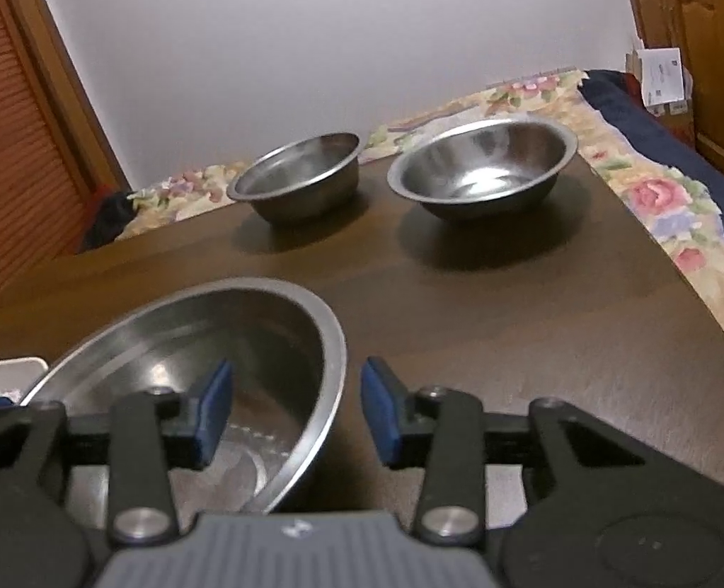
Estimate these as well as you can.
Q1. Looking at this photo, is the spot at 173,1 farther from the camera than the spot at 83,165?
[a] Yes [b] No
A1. a

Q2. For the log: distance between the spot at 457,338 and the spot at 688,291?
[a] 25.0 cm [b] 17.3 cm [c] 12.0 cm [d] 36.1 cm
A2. c

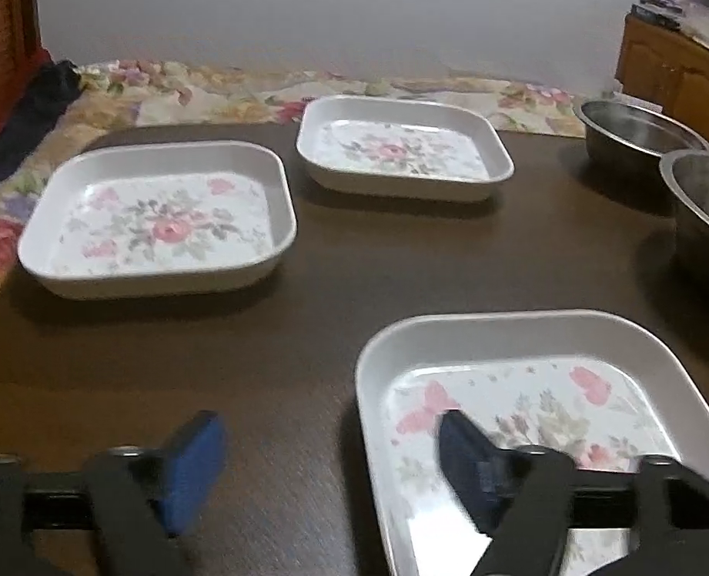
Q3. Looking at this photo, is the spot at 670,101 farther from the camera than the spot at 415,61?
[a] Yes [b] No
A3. b

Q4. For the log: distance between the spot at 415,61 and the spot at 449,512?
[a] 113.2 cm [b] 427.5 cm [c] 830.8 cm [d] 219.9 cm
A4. d

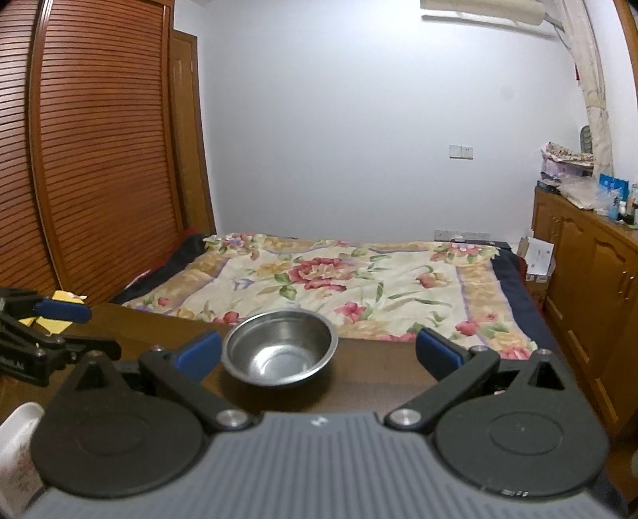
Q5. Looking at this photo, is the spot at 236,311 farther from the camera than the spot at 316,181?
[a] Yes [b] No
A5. b

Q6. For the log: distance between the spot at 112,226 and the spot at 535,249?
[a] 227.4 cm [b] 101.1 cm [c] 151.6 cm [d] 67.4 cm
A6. a

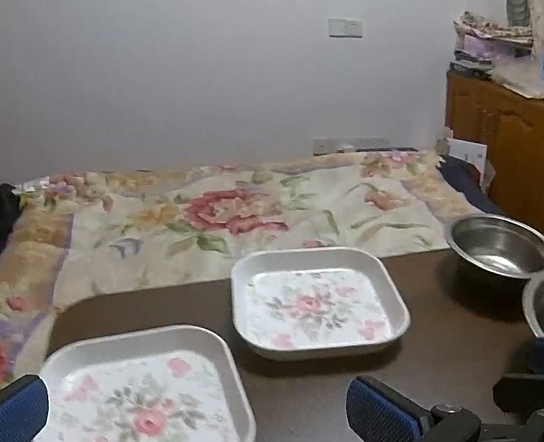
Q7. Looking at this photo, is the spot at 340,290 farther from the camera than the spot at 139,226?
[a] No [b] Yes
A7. a

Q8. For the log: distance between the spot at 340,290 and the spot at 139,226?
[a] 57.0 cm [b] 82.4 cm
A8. b

